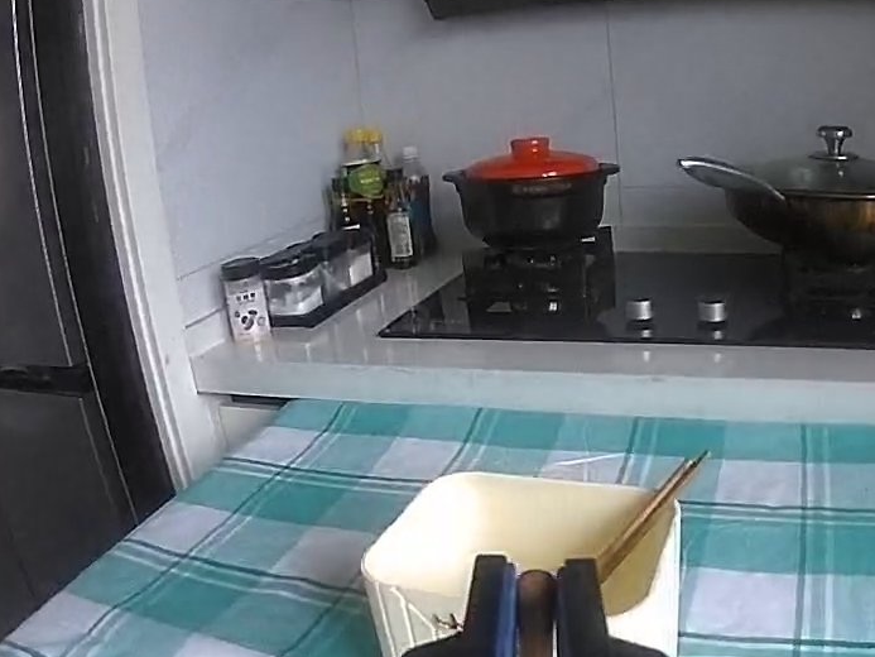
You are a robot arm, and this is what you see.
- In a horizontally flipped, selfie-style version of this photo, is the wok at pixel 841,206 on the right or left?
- left
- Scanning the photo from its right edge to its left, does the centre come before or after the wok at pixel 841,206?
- after
